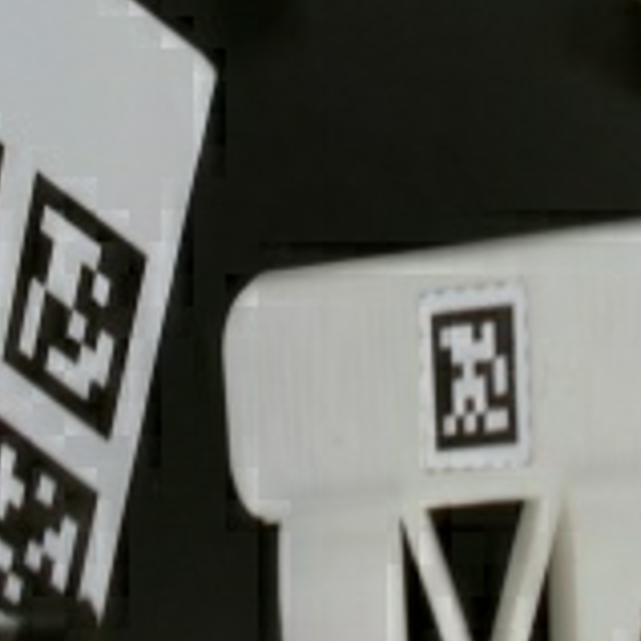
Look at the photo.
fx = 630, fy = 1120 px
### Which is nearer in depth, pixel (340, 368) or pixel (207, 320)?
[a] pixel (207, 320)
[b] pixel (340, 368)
b

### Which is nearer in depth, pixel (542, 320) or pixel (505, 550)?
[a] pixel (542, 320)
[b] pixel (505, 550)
a

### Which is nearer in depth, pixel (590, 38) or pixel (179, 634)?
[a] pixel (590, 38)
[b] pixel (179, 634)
a

